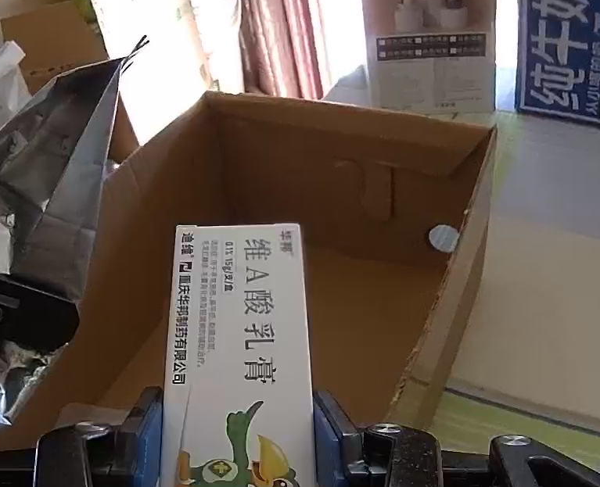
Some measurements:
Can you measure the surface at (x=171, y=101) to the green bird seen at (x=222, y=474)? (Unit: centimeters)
122.7cm
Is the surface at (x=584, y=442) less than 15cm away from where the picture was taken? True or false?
False
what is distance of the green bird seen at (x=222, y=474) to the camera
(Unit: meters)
0.118m
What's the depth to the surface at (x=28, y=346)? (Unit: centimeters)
16.5cm
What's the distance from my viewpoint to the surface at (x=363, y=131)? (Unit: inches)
14.6in
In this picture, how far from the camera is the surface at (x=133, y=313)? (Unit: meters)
0.390m
